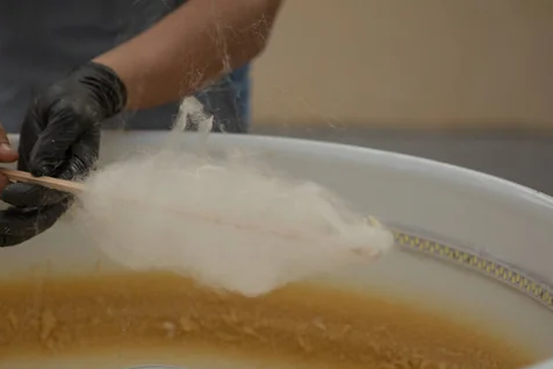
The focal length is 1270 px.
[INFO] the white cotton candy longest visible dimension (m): 0.28
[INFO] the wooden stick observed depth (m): 1.20
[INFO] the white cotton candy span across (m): 0.15
